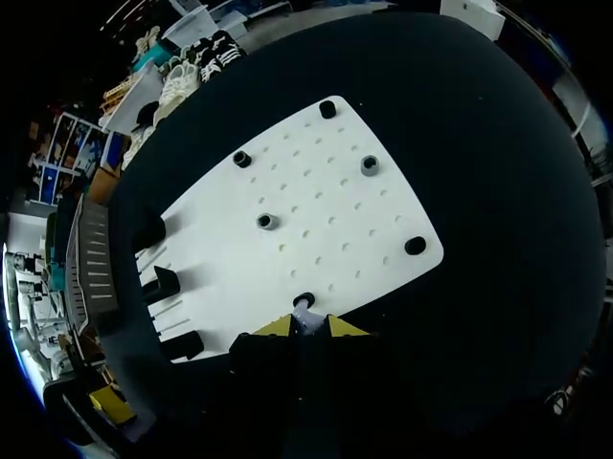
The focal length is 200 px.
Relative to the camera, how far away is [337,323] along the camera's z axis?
0.324 ft

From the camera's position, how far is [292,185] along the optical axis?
0.143 metres

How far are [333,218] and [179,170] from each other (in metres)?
0.191

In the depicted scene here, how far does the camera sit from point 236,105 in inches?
7.04

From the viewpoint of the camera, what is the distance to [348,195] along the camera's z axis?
0.133m

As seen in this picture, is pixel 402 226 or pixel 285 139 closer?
pixel 402 226

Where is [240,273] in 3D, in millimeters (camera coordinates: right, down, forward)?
(-54, 26, 149)

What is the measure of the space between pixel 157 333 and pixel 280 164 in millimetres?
253

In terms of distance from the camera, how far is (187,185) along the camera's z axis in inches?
7.25

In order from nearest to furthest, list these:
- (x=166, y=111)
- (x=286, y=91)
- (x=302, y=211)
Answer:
(x=302, y=211) < (x=286, y=91) < (x=166, y=111)

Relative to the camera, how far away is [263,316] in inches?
5.61

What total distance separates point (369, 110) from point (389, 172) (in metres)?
0.066

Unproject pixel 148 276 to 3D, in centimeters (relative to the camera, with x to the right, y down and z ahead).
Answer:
(-19.4, 4.4, 18.3)

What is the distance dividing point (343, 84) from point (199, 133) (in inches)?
6.66

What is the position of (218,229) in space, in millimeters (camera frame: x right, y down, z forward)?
(-77, -9, 157)

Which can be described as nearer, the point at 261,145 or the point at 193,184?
the point at 261,145

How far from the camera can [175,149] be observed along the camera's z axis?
0.199 meters

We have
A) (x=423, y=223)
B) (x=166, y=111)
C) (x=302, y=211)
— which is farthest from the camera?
(x=166, y=111)

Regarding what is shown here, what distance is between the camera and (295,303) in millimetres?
125

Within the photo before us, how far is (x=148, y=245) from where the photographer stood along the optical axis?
0.172m

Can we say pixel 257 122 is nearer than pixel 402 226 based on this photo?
No

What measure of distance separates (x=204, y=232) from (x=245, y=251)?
0.158 feet
